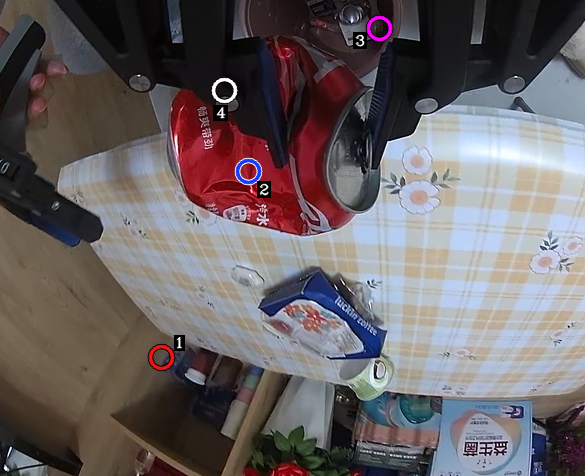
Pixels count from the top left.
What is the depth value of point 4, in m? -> The range from the camera to point 4 is 0.070 meters.
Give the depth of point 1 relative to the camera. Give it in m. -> From the lens, point 1 is about 0.884 meters away.
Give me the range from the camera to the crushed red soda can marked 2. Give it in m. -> From the lens, the crushed red soda can marked 2 is about 0.139 meters away.
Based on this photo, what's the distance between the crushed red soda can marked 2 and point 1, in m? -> The distance separating the crushed red soda can marked 2 and point 1 is roughly 0.961 meters.
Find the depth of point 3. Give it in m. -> Point 3 has a depth from the camera of 0.517 meters.
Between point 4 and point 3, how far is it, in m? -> The vector from point 3 to point 4 has a length of 0.644 meters.
